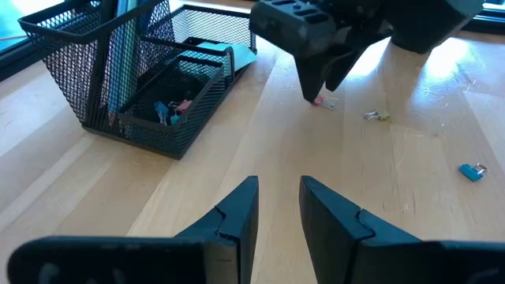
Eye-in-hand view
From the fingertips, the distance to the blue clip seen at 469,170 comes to 205 mm.
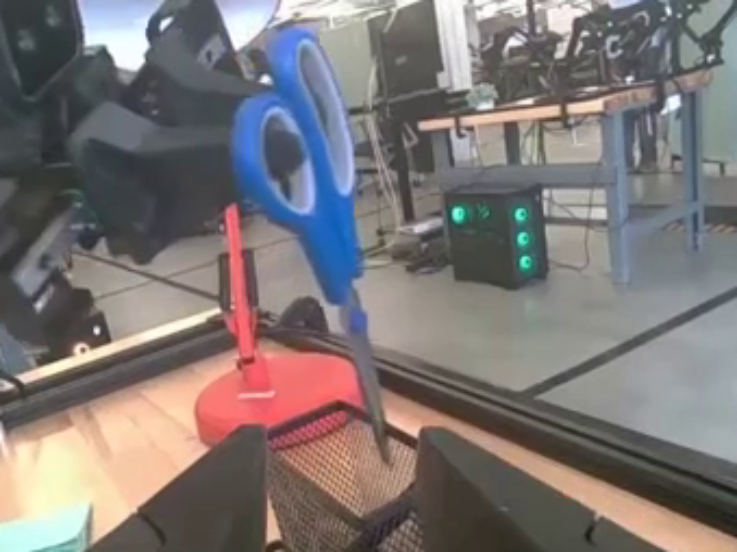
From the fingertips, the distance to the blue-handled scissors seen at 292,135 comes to 171 mm.
